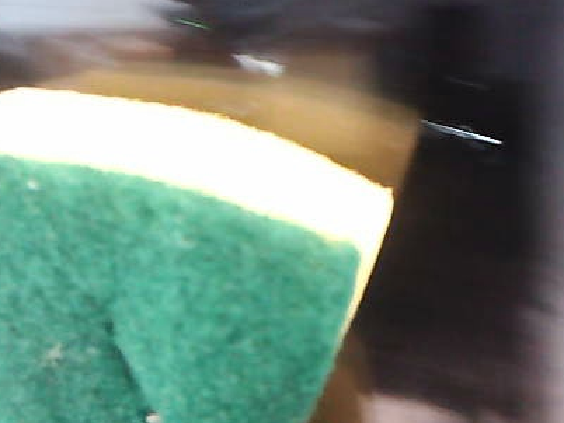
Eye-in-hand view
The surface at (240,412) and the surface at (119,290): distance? Close to 1.0 inches.
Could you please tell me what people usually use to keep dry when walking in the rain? An umbrella or raincoat
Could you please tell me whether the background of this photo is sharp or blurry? Blurry
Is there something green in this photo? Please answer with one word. Yes
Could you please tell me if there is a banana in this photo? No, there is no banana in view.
